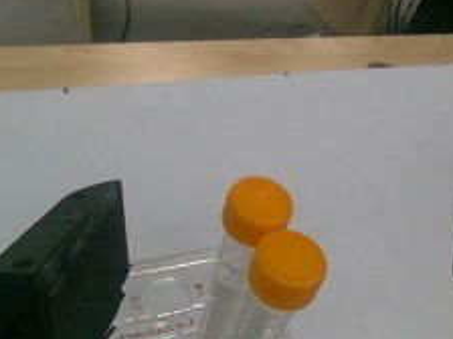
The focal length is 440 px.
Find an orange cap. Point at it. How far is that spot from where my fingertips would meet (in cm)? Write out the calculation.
Where the fingertips would meet: at (286, 224), depth: about 11.2 cm
Orange cap: at (286, 273), depth: about 11.7 cm
Forward = object depth - fingertip depth = 11.7 - 11.2 = 0.5 cm
Right of the fingertips: about 0.0 cm
Down from the fingertips: about 1.3 cm
Straight-line distance = sqrt(forward^2 + right^2 + down^2) = sqrt(0.5^2 + 0.0^2 + 1.3^2) = 1.4 cm
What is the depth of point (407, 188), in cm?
33.7
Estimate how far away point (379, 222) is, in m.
0.31
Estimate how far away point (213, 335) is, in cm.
15.3
